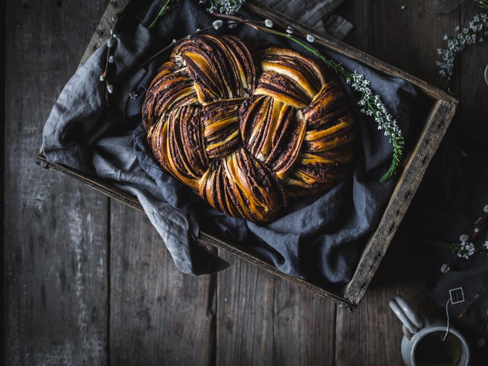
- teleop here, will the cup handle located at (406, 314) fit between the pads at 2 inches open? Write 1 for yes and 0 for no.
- 1
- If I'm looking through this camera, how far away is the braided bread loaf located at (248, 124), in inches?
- 29.1 inches
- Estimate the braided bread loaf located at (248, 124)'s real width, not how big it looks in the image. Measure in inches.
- 9.9 inches
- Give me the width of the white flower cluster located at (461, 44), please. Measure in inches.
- 1.3 inches
